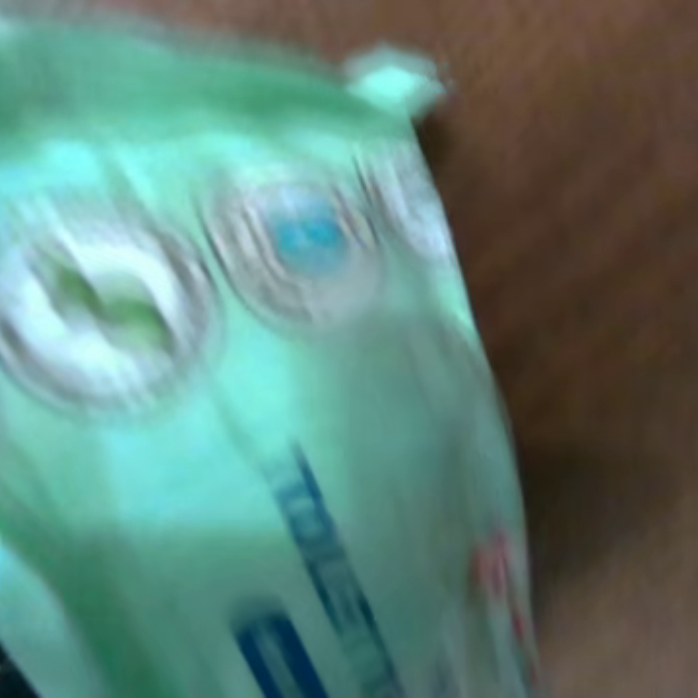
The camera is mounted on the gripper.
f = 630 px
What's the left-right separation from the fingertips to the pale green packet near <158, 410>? Should be 1.9 cm left.
